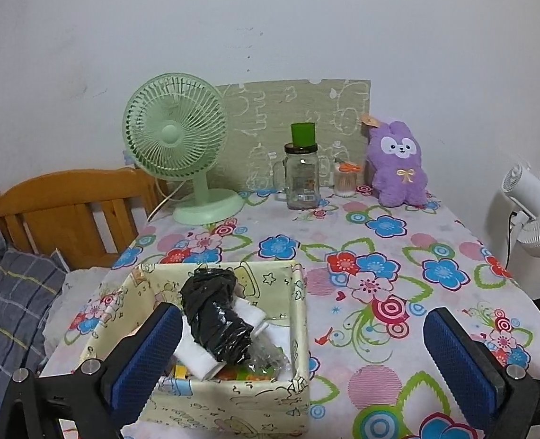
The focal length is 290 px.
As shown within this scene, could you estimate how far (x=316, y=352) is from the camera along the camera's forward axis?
0.308 metres

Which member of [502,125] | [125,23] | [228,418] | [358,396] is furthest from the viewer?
[502,125]

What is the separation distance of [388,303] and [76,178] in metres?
0.899

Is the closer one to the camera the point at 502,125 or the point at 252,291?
the point at 252,291

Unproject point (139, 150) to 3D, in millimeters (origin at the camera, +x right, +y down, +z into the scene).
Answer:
(-262, -136, 528)

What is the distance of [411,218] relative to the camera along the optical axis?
0.569 metres

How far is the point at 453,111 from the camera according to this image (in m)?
0.649

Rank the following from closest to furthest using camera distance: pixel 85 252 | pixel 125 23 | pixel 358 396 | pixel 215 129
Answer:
pixel 358 396, pixel 215 129, pixel 125 23, pixel 85 252

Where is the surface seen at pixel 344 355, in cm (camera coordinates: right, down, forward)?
(8.2, 15.5, 29.7)

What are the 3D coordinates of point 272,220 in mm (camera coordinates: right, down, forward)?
(6, 3, 614)

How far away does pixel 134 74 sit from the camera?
2.159ft

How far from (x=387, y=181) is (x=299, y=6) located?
18.99 inches

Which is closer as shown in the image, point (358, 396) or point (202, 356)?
point (202, 356)

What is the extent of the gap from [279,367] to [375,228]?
0.379m

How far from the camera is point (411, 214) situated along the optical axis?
22.96 inches

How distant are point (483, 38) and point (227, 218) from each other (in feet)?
2.834

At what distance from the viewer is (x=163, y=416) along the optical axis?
213mm

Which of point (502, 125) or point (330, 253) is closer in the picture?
point (330, 253)

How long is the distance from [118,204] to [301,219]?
56.3 centimetres

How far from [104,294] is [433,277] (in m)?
0.536

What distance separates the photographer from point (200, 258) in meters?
0.512

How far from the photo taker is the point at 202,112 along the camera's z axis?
0.497 m

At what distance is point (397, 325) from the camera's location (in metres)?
0.323
